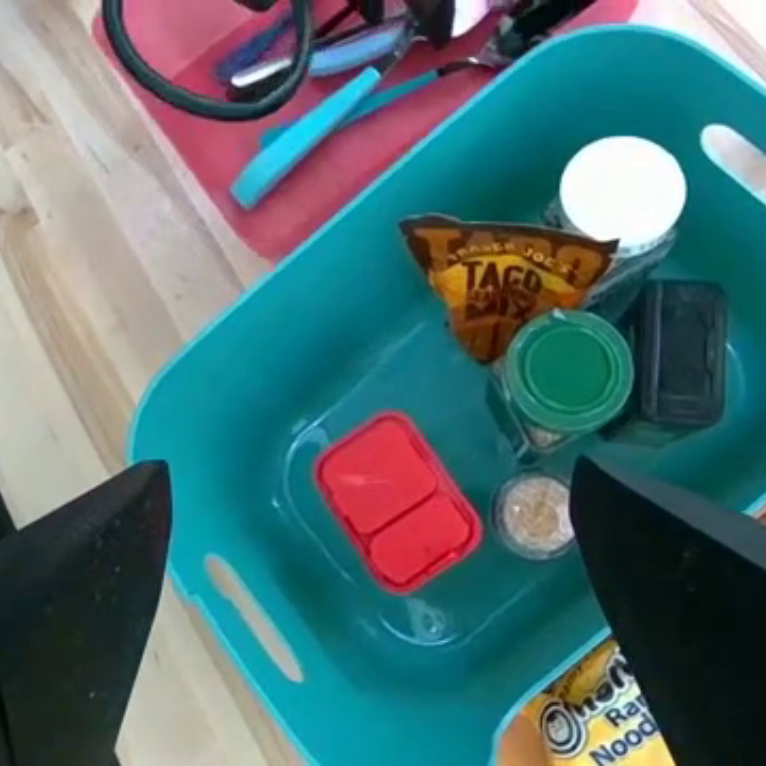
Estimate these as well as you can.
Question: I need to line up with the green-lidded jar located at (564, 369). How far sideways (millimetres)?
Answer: 77 millimetres right

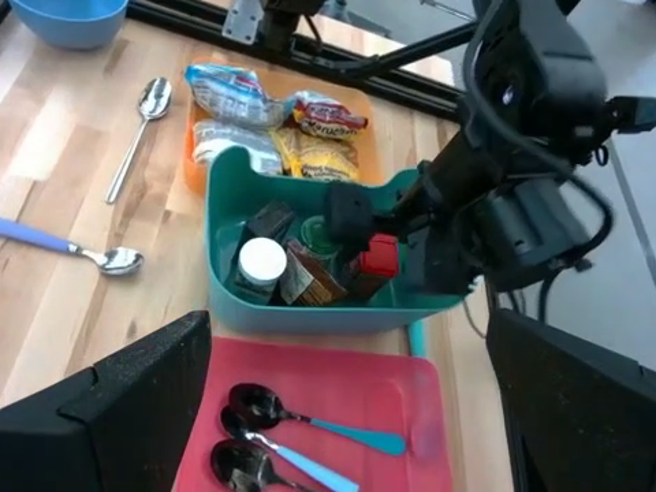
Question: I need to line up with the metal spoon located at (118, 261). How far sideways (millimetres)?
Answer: 216 millimetres left

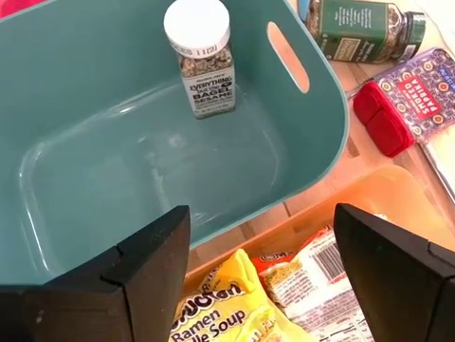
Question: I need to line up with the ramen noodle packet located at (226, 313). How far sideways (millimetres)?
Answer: 21 millimetres left

